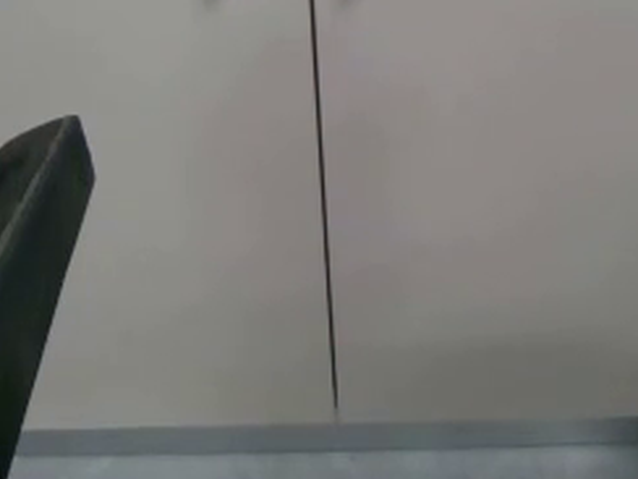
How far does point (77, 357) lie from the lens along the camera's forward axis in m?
0.705

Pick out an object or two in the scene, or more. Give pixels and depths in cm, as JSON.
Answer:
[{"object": "cabinet doors", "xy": [558, 90], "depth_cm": 53.5}]

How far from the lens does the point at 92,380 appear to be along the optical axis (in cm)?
72.5

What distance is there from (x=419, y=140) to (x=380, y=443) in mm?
373

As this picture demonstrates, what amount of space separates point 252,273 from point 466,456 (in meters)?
0.327

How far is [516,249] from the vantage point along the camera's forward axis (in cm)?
62.4

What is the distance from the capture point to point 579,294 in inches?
25.65

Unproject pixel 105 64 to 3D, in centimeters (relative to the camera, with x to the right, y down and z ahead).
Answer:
(-13.1, -10.9, 52.8)

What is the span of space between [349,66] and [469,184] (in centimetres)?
12.5

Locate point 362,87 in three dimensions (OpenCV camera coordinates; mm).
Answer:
(28, -97, 536)

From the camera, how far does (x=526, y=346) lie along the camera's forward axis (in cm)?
69.2

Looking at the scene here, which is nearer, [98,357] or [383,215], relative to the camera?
[383,215]

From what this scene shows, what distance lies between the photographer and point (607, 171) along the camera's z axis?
57.6 cm

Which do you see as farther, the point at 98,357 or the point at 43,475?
the point at 43,475

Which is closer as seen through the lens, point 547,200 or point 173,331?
point 547,200

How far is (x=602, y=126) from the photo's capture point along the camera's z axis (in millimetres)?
552

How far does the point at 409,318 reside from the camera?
2.204ft

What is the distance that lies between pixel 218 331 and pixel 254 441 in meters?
0.188
